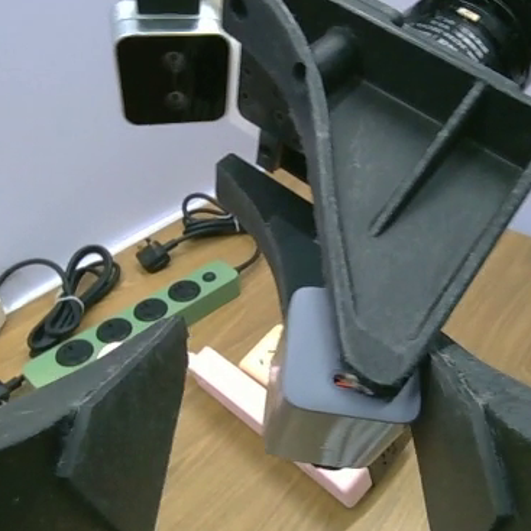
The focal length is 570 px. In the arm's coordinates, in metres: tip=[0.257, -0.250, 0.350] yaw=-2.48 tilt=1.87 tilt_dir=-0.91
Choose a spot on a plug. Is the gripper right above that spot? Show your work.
Plug: pixel (333, 417)
Spot straight below the gripper: below the picture
Gap right in the picture: about 0.009 m
Gap up in the picture: about -0.040 m (measured parallel to the ground, though from here the point appears above the landing spot)
Picture right, in the arm's axes = (cos(yaw), sin(yaw)) = (cos(-2.48), sin(-2.48)) = (-0.789, -0.614)
Picture up, in the arm's axes = (-sin(yaw), cos(yaw)) = (0.614, -0.789)
Move = gap right * picture right + gap up * picture up = 0.009 * (-0.789, -0.614) + (-0.040) * (0.614, -0.789) = (-0.032, 0.026) m
Target = tip + move = (0.257, -0.250) + (-0.032, 0.026) = (0.225, -0.224) m
Length of the move = sqrt((-0.032)^2 + 0.026^2) = 0.041 m
Lined up (within 0.02 m)? 0.041 >= 0.02, so no
